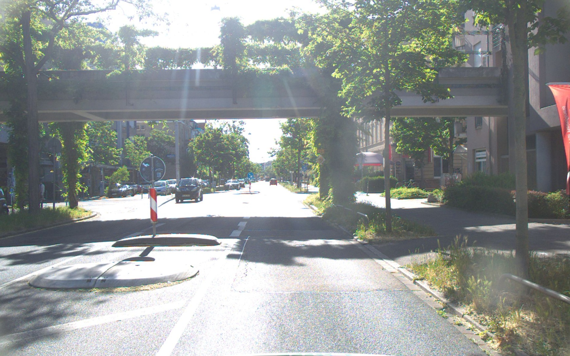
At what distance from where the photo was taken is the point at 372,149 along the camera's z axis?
62.0 m

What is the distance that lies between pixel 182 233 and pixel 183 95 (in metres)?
10.5

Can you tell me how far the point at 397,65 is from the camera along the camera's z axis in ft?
34.6

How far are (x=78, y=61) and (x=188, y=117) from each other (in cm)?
650

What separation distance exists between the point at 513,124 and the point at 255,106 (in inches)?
469

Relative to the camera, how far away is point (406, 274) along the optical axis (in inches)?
300

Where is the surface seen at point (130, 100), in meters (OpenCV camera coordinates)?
(-7.34, -3.29, 22.15)

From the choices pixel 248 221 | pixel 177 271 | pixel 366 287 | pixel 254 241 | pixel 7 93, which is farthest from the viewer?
pixel 7 93

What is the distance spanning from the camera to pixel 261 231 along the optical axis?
14013mm

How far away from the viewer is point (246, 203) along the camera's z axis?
2892 centimetres

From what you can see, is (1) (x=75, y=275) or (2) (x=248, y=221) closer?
(1) (x=75, y=275)

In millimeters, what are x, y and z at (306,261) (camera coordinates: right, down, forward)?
(315, 1541, 8941)

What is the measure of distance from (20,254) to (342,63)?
8811 millimetres

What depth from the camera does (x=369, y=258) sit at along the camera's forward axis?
9103 mm

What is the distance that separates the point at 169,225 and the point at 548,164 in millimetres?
14373

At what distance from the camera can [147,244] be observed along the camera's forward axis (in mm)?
11050

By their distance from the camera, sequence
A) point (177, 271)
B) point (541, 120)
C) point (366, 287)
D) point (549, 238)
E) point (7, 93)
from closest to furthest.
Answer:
1. point (366, 287)
2. point (177, 271)
3. point (549, 238)
4. point (541, 120)
5. point (7, 93)

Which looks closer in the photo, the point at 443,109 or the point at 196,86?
the point at 196,86

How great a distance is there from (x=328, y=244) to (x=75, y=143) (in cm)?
2035

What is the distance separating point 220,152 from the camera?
223 feet

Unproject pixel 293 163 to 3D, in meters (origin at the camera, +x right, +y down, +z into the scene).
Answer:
(0.56, -1.53, 65.77)

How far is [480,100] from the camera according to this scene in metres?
22.8
